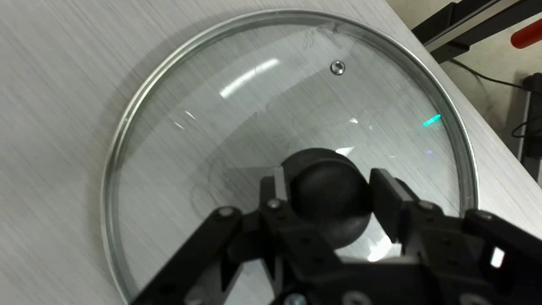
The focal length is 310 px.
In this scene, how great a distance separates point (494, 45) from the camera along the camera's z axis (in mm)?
1372

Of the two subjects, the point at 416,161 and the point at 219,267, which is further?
the point at 416,161

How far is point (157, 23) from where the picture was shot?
0.703ft

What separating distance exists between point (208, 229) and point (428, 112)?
198 mm

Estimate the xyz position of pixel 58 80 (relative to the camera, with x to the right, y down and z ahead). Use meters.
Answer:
(-0.140, -0.048, 0.203)

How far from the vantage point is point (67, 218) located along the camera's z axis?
198 millimetres

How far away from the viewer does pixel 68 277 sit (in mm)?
196

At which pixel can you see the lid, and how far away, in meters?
(211, 127), 0.215 meters

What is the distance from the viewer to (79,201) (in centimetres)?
20.0

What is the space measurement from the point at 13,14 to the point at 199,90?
127mm

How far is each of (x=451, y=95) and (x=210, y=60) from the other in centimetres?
18.3

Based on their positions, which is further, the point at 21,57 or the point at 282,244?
the point at 21,57

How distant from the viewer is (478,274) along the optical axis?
0.276 ft

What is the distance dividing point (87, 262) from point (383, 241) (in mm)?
199

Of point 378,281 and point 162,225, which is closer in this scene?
point 378,281

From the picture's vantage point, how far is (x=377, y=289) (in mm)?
85

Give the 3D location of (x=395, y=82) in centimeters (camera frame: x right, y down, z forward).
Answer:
(9.3, -5.4, 23.5)

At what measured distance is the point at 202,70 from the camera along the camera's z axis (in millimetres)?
216
